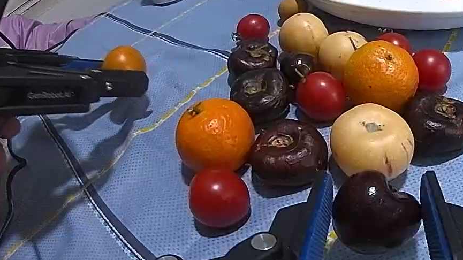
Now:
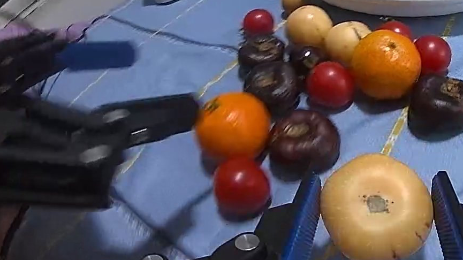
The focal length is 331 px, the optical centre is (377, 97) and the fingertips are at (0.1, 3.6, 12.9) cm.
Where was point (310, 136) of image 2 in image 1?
[295, 148]
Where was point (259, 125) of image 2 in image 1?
[242, 134]
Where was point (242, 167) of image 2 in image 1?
[221, 178]
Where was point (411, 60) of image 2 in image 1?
[408, 74]
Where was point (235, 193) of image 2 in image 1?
[212, 206]
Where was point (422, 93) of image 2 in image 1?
[414, 112]
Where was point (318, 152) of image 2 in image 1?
[302, 166]
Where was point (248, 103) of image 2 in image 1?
[232, 110]
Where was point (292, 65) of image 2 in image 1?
[283, 73]
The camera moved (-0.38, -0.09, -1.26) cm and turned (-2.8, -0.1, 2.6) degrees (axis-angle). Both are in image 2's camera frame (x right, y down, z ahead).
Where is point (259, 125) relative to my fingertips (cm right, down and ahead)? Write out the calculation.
In image 1: (242, 134)
Lens distortion: too large to triangulate
Depth: about 17.5 cm
Right of the camera: about -6.6 cm
Down from the camera: about 1.6 cm
From the fingertips = (right, down, depth) - fingertips = (-6.6, 1.6, 17.5) - (0.1, 3.6, 12.9) = (-6.7, -2.0, 4.6) cm
Would closing now pinch that exact spot? no
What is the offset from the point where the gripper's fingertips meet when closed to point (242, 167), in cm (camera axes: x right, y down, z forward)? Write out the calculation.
In image 1: (221, 178)
Lens distortion: too large to triangulate
Depth: about 15.2 cm
Right of the camera: about -6.7 cm
Down from the camera: about 3.5 cm
From the fingertips = (right, down, depth) - fingertips = (-6.7, 3.5, 15.2) - (0.1, 3.6, 12.9) = (-6.8, -0.1, 2.3) cm
Would closing now pinch that exact spot? no
